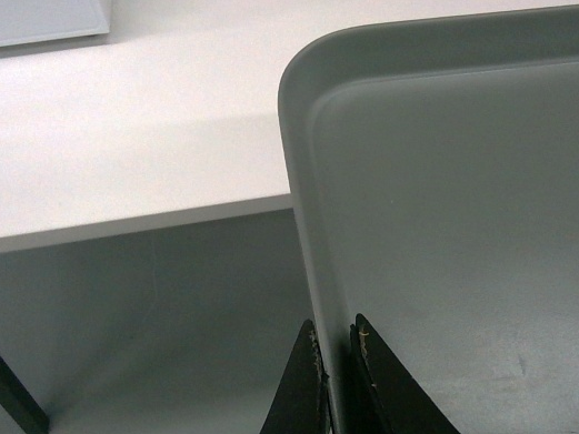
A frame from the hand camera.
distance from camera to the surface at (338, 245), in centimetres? 11.7
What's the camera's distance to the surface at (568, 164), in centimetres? 13.1
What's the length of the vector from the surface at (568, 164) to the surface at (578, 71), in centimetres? 4.4
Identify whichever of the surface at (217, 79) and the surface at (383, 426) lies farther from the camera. surface at (217, 79)
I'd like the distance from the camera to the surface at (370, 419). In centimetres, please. 7.7
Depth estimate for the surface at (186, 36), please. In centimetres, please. 51.2
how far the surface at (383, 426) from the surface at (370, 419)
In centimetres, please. 0.7
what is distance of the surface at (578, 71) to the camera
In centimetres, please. 15.2
